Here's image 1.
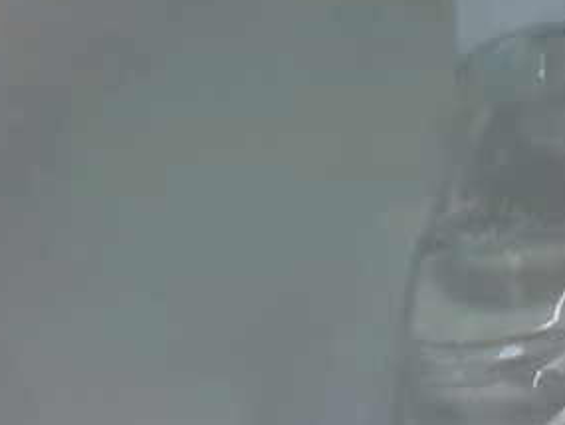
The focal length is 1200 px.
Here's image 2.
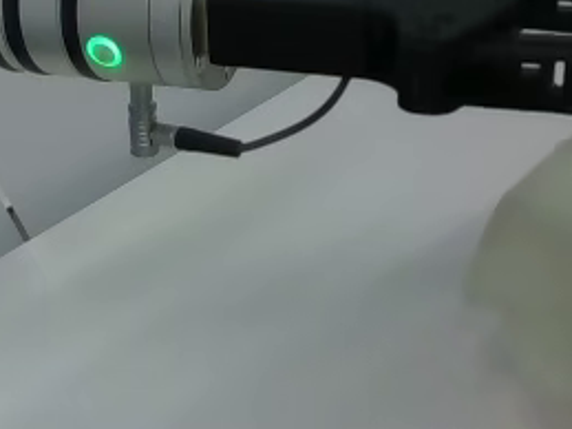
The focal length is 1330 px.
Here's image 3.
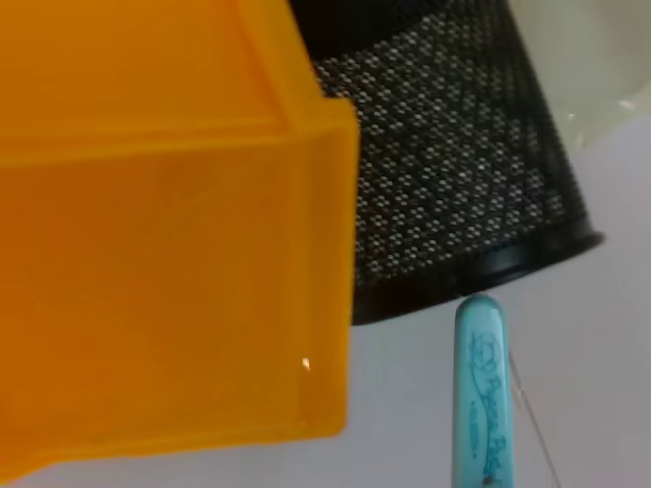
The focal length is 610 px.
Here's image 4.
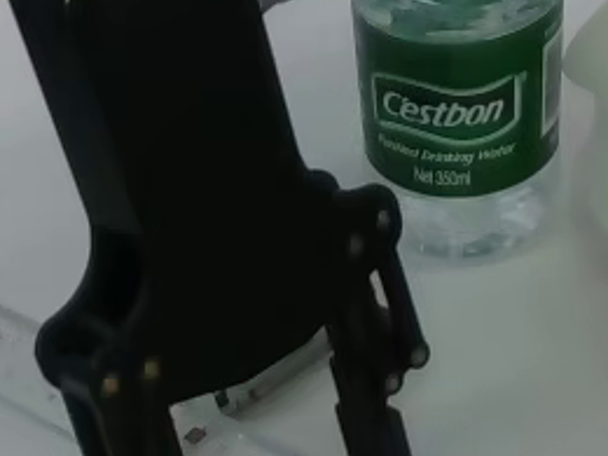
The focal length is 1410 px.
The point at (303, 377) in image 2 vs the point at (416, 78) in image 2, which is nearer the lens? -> point at (416, 78) in image 2
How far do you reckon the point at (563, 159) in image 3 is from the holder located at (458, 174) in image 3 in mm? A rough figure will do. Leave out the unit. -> 38
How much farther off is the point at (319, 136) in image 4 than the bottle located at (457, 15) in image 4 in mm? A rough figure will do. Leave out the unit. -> 117
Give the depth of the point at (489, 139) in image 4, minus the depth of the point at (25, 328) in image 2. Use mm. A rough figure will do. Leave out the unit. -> -336
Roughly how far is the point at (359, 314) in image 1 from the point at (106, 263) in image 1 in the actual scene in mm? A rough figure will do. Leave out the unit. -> 56
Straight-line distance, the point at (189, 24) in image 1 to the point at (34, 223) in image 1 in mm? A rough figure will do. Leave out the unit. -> 56
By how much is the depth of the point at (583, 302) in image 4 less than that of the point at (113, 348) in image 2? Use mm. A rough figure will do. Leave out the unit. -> 250
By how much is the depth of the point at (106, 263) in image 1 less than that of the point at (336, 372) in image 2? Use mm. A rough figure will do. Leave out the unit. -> 307
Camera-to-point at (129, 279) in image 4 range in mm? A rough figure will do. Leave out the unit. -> 283
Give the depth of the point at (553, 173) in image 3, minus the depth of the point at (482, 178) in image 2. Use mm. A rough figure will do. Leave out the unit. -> -502
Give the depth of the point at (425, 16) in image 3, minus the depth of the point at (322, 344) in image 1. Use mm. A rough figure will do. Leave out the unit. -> -83
